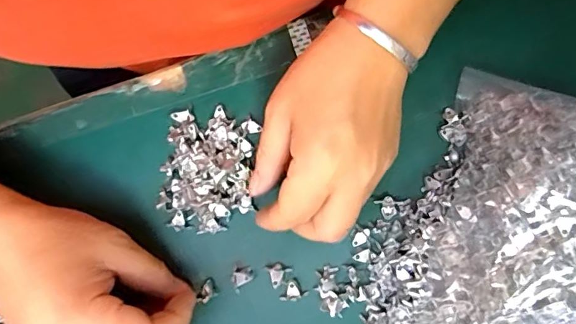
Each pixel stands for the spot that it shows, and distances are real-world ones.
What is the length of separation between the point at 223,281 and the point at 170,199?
62mm

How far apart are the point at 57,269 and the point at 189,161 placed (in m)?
0.090

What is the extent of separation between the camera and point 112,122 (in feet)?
1.065

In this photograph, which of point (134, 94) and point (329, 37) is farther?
point (134, 94)

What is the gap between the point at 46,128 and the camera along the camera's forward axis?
0.332m

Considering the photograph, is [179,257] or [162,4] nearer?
[162,4]

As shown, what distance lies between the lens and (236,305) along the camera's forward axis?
0.306 meters

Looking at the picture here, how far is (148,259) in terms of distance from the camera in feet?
0.930

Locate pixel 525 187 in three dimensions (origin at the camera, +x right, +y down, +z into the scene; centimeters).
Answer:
(12.4, 1.3, 23.0)

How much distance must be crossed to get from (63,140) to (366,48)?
217mm

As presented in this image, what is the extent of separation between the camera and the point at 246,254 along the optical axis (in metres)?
0.309

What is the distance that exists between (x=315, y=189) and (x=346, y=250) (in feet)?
0.269

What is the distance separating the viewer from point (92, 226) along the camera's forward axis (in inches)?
10.83

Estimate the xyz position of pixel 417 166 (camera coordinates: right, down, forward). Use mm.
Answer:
(85, 3, 299)

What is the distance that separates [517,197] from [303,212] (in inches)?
4.37

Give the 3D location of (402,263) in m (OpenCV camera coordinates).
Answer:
(0.069, 0.061, 0.276)

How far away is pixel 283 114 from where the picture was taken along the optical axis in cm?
25.1

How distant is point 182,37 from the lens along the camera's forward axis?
0.842 ft

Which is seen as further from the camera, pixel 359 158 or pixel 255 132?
pixel 255 132

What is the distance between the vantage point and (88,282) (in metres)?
0.250

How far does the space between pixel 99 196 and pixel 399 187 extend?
7.72 inches
